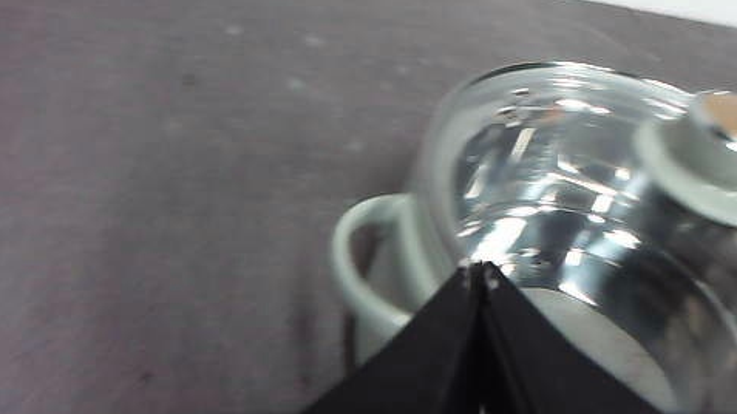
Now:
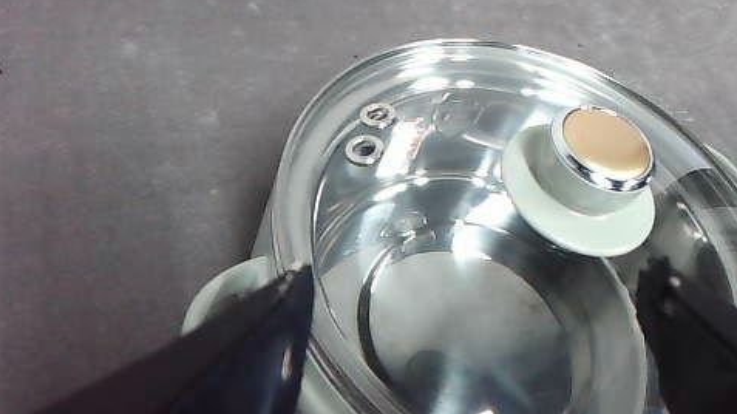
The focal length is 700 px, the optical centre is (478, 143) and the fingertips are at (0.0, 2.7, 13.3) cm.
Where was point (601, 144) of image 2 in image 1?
out of view
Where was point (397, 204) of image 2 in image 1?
[526, 225]
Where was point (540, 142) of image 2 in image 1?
[679, 129]
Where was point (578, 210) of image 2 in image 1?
[716, 184]
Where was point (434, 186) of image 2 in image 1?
[559, 215]
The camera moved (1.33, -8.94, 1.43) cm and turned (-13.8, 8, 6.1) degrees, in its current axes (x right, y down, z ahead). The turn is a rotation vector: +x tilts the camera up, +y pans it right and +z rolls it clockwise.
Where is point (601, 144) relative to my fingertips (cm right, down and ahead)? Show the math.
In image 1: out of view, so can't triangulate
Depth by eye ≈ 27.9 cm
Right of the camera = (x - centre x) · depth / focal length = (601 - 478) · 27.9 / 700 = 4.9 cm
Down from the camera = (y - centre y) · depth / focal length = (144 - 143) · 27.9 / 700 = 0.0 cm
Offset = (right, down, depth) - fingertips = (4.9, 0.0, 27.9) - (0.0, 2.7, 13.3) = (4.9, -2.7, 14.6) cm
Between the fingers? no
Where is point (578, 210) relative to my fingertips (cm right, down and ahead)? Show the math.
In image 1: (716, 184)
Lens distortion: small
Without the rotation = (716, 184) rotated by (13.8, -8, -6.1) degrees = (608, -5)
Shift in y = -5 - 210 = -215 px
Pixels from centre = -5 - 143 = -148 px
Depth = (focal length · move down - pixels from centre · move ahead) / shift = (700 · (-8.94) - (-148) · 1.43) / (-215) = (-6258 - (-211.64)) / (-215) = -6046.36 / (-215) = 28.1 cm
Right of the camera = (x - centre x) · depth / focal length = (578 - 478) · 28.1 / 700 = 4.0 cm
Down from the camera = (y - centre y) · depth / focal length = (210 - 143) · 28.1 / 700 = 2.7 cm
Offset = (right, down, depth) - fingertips = (4.0, 2.7, 28.1) - (0.0, 2.7, 13.3) = (4.0, 0.0, 14.8) cm
Between the fingers? no
